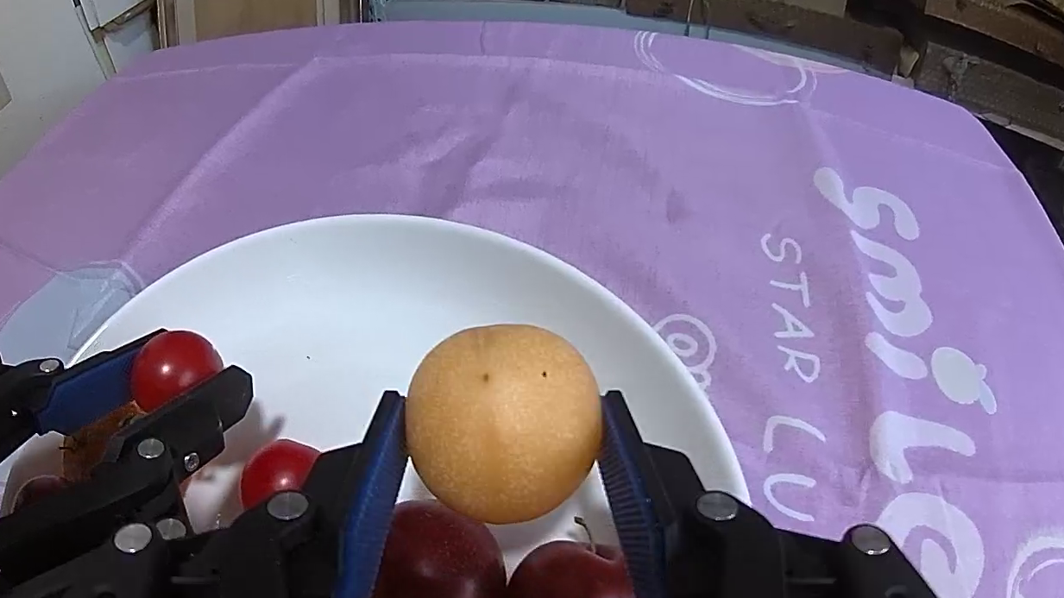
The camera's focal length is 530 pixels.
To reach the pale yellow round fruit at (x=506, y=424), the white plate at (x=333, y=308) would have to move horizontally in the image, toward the right.
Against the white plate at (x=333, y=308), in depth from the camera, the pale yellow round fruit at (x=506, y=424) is closer.
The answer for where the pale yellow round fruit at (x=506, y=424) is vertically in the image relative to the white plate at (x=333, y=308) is down.
